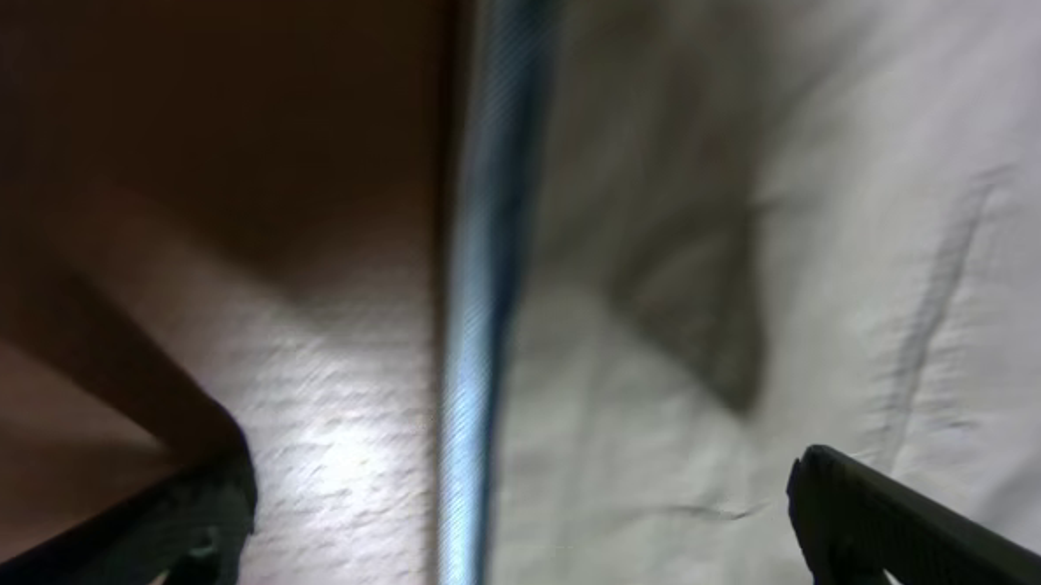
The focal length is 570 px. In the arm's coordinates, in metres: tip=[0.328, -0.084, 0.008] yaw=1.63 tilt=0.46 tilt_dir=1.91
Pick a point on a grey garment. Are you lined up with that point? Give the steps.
Grey garment: at (787, 300)
Where the gripper would land: (476, 418)
Offset right in the image ≈ 0.081 m
Offset up in the image ≈ 0.013 m
Image right, in the arm's axes = (cos(yaw), sin(yaw)) = (cos(1.63), sin(1.63)) = (-0.059, 0.998)
Image up, in the arm's axes = (-sin(yaw), cos(yaw)) = (-0.998, -0.059)
Move = offset right × image right + offset up × image up = 0.081 × (-0.059, 0.998) + 0.013 × (-0.998, -0.059) = (-0.018, 0.080) m
Target = tip + move = (0.328, -0.084) + (-0.018, 0.080) = (0.310, -0.004) m
Length of the move = √((-0.018)² + 0.080²) = 0.082 m
Lined up (within 0.02 m)? 0.082 ≥ 0.02, so no
